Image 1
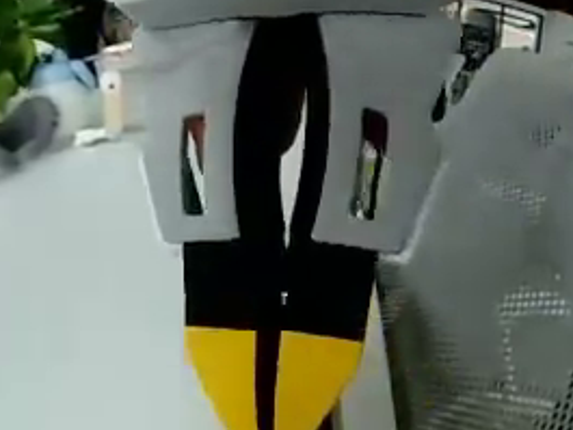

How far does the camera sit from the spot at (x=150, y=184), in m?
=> 0.117 metres
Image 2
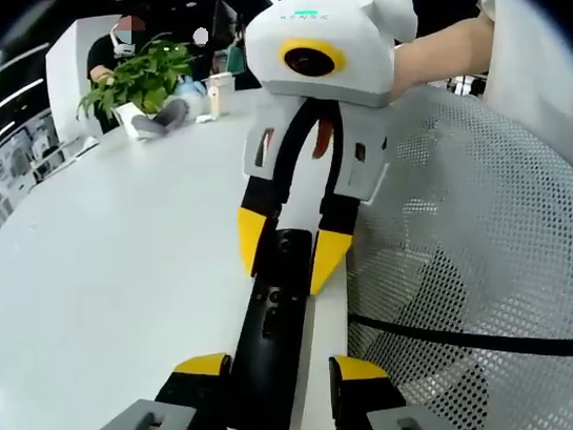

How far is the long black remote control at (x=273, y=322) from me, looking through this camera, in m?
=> 0.120 metres
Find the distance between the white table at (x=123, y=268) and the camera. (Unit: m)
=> 0.167 metres
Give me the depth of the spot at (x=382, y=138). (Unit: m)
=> 0.117 metres
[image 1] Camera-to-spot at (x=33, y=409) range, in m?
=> 0.166 metres
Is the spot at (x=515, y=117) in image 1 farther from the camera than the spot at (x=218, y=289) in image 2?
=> yep
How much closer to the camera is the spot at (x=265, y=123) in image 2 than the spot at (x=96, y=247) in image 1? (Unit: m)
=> 0.174 metres
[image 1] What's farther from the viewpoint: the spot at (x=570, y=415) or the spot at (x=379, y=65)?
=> the spot at (x=570, y=415)
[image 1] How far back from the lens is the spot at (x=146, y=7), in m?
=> 0.099 metres
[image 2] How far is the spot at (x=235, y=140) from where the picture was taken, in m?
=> 0.421 metres
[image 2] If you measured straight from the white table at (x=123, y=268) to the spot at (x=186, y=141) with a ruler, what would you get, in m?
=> 0.362 metres
